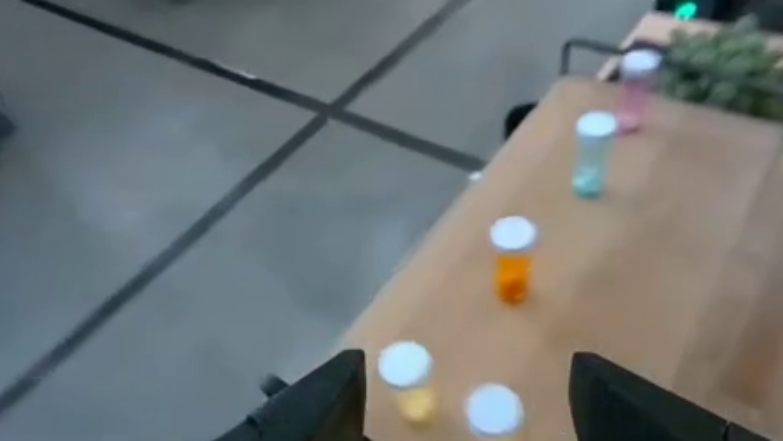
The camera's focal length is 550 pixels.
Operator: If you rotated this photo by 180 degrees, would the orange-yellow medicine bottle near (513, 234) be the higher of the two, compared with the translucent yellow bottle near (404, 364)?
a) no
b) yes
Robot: a) no
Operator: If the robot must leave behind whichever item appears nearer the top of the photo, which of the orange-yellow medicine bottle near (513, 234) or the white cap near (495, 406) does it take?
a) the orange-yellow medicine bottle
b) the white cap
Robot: b) the white cap
